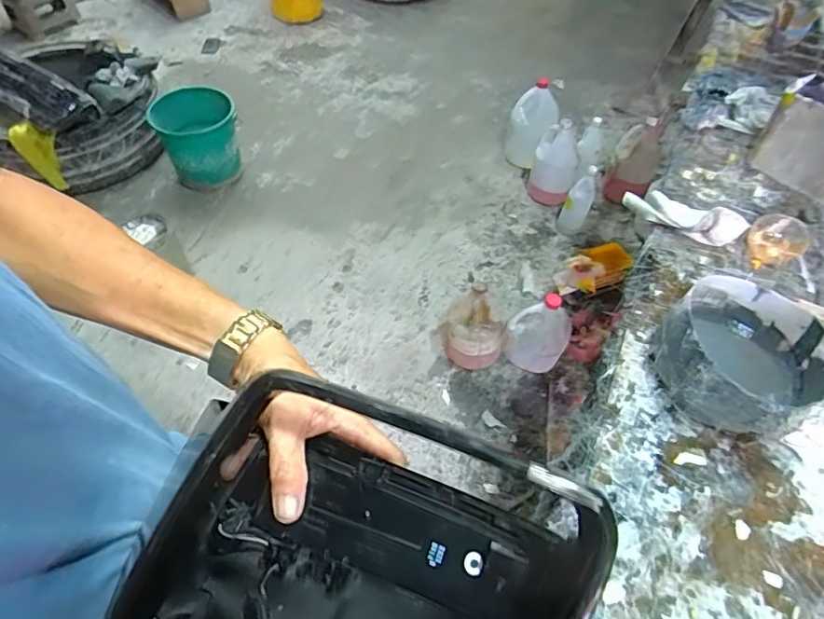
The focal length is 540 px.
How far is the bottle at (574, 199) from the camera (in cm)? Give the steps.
Edges: (595, 165), (563, 234)
True size: about 24.6 cm
Apparent size = sqrt((595 - 563)^2 + (234 - 165)^2) = 76 px
Depth = focal length * true size / apparent size = 540 * 24.6 / 76 = 174.8 cm
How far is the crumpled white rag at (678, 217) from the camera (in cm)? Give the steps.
Edges: (621, 201), (743, 233)
True size: about 19.6 cm
Apparent size = sqrt((743 - 621)^2 + (233 - 201)^2) = 126 px
Depth = focal length * true size / apparent size = 540 * 19.6 / 126 = 84.0 cm
